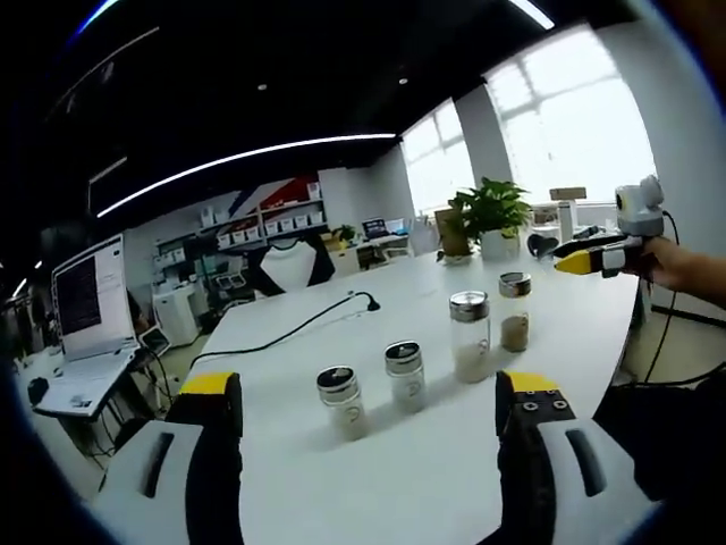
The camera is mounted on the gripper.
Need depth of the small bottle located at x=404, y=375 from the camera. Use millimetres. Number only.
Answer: 250
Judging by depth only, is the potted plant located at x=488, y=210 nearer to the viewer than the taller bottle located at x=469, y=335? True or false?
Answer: False.
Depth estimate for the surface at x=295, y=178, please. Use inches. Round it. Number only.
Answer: 197
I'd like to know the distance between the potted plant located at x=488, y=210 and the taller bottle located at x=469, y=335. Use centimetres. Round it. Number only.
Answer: 81
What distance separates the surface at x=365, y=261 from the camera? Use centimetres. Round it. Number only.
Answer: 415
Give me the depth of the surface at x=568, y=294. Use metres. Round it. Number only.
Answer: 0.44
